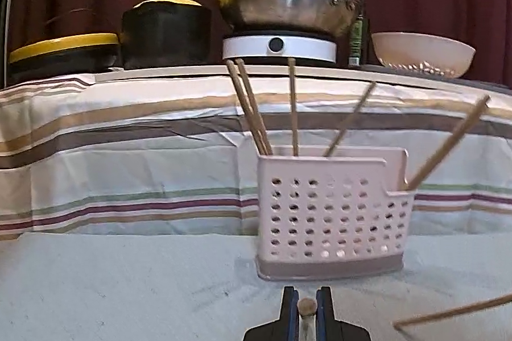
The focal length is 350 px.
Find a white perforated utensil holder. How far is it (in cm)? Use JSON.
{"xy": [334, 217], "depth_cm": 38.5}
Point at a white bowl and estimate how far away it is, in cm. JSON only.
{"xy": [407, 51], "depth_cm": 62.7}
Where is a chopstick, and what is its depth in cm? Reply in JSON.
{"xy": [479, 107], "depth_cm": 33.9}
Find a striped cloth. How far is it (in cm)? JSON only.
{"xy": [68, 153], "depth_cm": 51.5}
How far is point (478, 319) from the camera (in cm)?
33.4
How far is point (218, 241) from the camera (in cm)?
47.6
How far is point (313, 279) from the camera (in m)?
0.405
